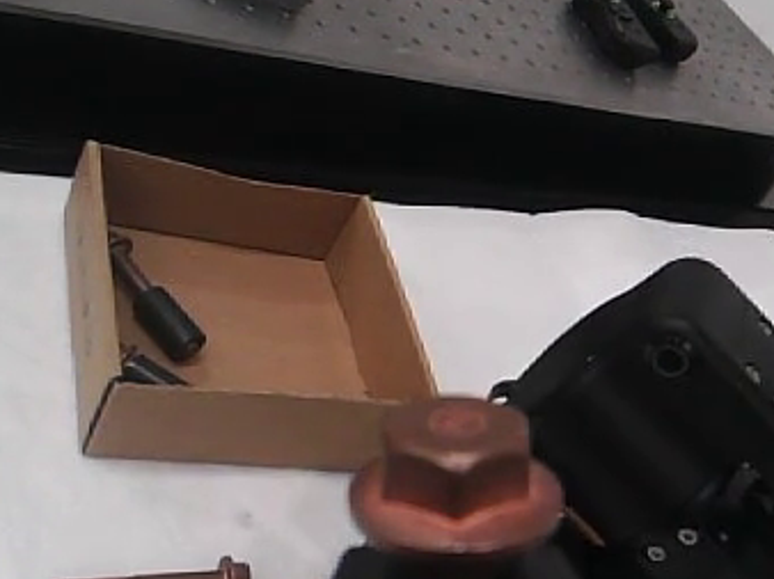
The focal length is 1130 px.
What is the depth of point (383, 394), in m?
0.549
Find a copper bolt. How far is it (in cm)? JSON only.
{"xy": [452, 484], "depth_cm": 10.0}
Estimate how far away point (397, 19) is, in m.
0.753
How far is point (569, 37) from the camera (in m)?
0.868
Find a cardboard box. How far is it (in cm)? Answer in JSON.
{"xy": [246, 431], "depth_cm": 47.8}
